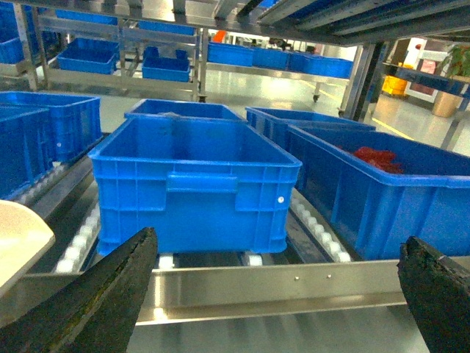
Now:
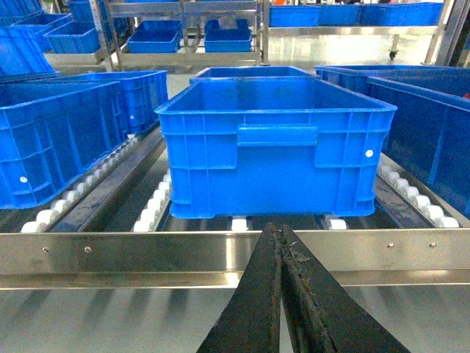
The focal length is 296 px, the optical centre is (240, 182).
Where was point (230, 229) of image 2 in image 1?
[157, 266]
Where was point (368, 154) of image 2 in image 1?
[280, 200]
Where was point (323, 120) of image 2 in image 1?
[242, 171]
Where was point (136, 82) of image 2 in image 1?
[67, 110]
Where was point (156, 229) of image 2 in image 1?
[81, 268]
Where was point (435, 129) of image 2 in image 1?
[335, 177]
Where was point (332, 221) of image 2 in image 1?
[250, 257]
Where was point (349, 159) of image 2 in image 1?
[264, 205]
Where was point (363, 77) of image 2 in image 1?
[284, 125]
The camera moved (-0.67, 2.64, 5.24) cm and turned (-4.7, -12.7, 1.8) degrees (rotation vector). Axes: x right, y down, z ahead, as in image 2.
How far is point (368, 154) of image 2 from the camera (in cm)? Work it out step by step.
Same point in image 1: (280, 200)
Lens distortion: small
Corrected for the turn = (280, 200) rotated by (4.7, 12.7, -1.8) degrees = (350, 174)
Shift in y = 174 - 154 = 20 px
Pixels from centre = 174 - 182 = -8 px
Depth = (focal length * move down - pixels from centre * move ahead) / shift = (296 * 2.64 - (-8) * 5.24) / 20 = (781.44 - (-41.92)) / 20 = 823.36 / 20 = 41.2 cm
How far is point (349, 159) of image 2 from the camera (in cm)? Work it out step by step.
Same point in image 1: (264, 205)
Lens distortion: small
Corrected for the turn = (264, 205) rotated by (4.7, 12.7, -1.8) degrees = (333, 179)
Shift in y = 179 - 159 = 20 px
Pixels from centre = 179 - 182 = -3 px
Depth = (focal length * move down - pixels from centre * move ahead) / shift = (296 * 2.64 - (-3) * 5.24) / 20 = (781.44 - (-15.72)) / 20 = 797.16 / 20 = 39.9 cm
